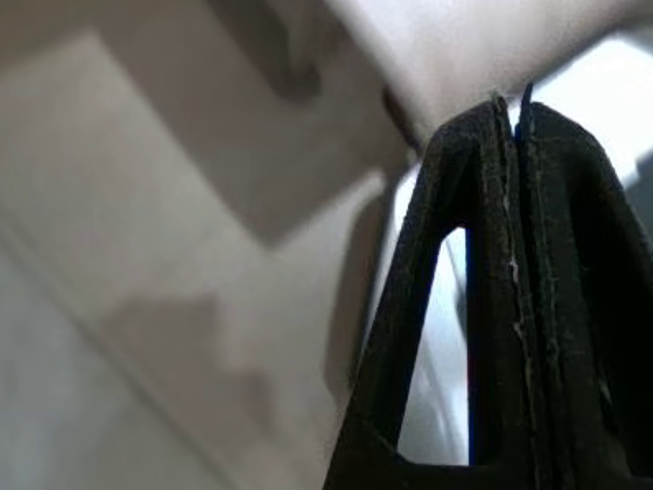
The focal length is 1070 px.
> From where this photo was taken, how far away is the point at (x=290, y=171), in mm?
1054
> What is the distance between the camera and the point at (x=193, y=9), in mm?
1006
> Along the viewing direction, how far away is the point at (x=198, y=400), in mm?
1089
